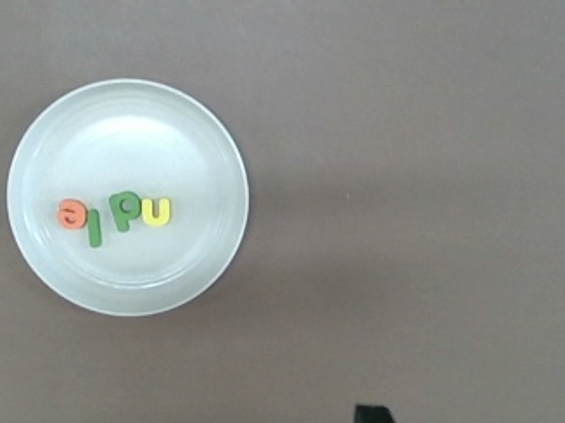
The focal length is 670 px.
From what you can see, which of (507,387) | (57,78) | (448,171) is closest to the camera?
(57,78)

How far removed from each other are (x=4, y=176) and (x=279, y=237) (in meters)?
0.242

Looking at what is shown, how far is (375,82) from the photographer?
1.863 ft

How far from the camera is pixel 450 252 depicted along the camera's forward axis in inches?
23.78

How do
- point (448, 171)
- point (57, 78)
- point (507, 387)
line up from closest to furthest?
point (57, 78) < point (448, 171) < point (507, 387)

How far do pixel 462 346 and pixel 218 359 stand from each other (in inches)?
8.54

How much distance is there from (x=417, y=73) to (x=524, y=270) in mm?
198

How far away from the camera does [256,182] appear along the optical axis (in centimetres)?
57.3

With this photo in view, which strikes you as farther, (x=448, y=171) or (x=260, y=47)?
(x=448, y=171)

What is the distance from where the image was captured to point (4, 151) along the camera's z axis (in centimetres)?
54.4

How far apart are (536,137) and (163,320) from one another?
358mm

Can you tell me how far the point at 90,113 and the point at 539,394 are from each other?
0.470m

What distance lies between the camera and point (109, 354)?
0.589 metres

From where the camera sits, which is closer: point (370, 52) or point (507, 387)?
point (370, 52)

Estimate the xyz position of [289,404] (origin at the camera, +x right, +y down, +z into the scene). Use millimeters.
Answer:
(4, 173, 615)

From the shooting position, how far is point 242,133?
56.4cm

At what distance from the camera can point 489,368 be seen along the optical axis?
628 millimetres

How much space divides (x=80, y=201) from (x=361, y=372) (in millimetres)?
291

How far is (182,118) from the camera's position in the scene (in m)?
0.547

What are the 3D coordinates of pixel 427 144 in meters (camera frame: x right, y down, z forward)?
(0.122, -0.058, 0.583)

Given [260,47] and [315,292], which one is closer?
[260,47]

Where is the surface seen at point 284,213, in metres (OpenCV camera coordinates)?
(0.000, 0.001, 0.581)

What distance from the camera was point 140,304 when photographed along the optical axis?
56.3 cm
